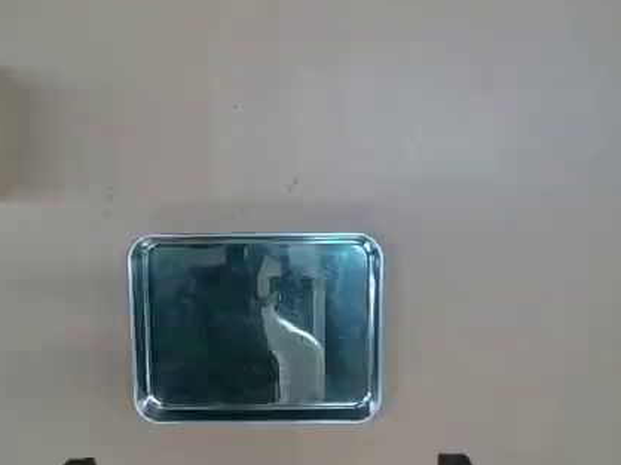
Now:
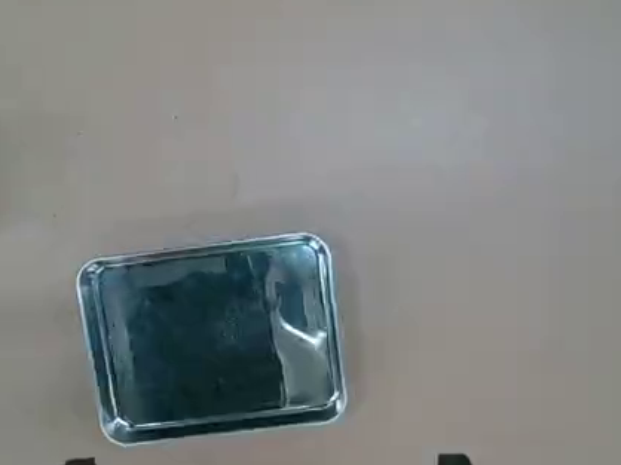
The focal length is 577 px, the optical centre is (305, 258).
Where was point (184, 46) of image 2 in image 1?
[262, 35]
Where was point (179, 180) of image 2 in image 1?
[240, 166]
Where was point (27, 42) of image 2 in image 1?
[106, 12]
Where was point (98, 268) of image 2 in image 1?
[151, 244]
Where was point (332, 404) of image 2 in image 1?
[364, 404]
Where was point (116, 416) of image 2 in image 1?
[149, 394]
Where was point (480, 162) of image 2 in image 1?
[539, 183]
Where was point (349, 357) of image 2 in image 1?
[387, 360]
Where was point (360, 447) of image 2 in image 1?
[386, 450]
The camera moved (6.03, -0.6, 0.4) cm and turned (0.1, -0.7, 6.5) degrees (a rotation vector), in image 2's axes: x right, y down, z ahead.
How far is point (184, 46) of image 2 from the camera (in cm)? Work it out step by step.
In image 1: (262, 35)
Lens distortion: small
Without the rotation = (262, 35) rotated by (-0.1, 0.7, -6.5) degrees = (244, 42)
Parallax in x = 244 - 184 = 60 px
Pixels from centre = 244 - 305 = -61 px
Depth = (focal length * move right - pixels from centre * move ahead) / parallax = (577 * 6.03 - (-61) * 0.4) / 60 = (3479.31 - (-24.4)) / 60 = 3503.71 / 60 = 58.4 cm
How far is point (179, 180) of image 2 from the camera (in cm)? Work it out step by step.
In image 1: (240, 166)
Lens distortion: small
Without the rotation = (240, 166) rotated by (-0.1, 0.7, -6.5) degrees = (237, 175)
Parallax in x = 237 - 179 = 58 px
Pixels from centre = 237 - 305 = -68 px
Depth = (focal length * move right - pixels from centre * move ahead) / parallax = (577 * 6.03 - (-68) * 0.4) / 58 = (3479.31 - (-27.2)) / 58 = 3506.51 / 58 = 60.5 cm
